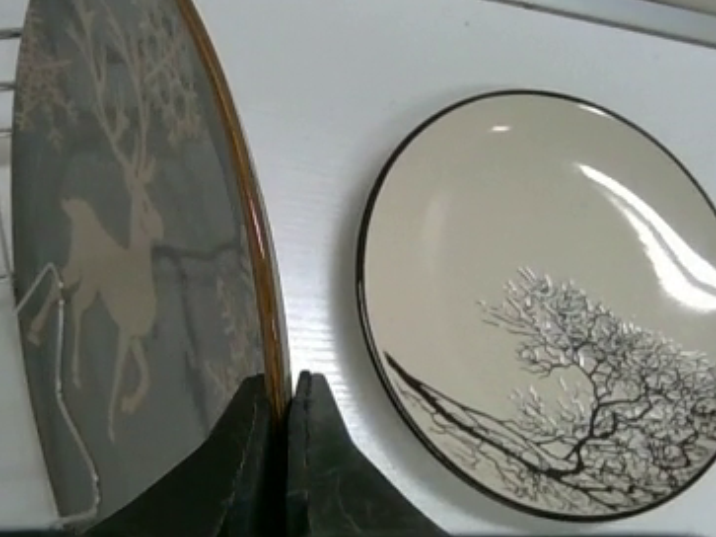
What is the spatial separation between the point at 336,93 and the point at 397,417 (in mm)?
165

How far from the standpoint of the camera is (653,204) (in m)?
0.428

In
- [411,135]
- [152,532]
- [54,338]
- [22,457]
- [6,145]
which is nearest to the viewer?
[152,532]

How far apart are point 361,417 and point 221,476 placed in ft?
0.849

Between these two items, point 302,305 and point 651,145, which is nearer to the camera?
point 302,305

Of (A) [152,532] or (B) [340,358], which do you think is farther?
(B) [340,358]

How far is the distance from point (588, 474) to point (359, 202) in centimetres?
16.6

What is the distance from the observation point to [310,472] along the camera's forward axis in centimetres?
9.5

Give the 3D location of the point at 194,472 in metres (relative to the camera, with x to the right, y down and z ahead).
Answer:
(-0.020, 0.025, 0.095)

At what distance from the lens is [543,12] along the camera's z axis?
0.461 meters

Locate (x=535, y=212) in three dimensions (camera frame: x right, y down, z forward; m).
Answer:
(0.091, -0.029, 0.408)

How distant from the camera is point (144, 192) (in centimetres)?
18.8

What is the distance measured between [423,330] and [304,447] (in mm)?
265

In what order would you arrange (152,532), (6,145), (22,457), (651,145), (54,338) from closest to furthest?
(152,532) < (54,338) < (22,457) < (6,145) < (651,145)

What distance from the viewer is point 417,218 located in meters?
0.385

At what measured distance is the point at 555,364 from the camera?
0.379 m

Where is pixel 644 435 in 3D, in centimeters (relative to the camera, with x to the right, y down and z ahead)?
(13.6, 8.0, 37.5)

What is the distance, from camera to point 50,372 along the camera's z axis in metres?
0.263

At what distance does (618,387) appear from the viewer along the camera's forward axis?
1.256ft

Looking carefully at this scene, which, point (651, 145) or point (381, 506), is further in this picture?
point (651, 145)

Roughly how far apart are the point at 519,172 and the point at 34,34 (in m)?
0.262

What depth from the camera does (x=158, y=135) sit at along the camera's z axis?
0.575 feet

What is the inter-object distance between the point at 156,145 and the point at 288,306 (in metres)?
0.182
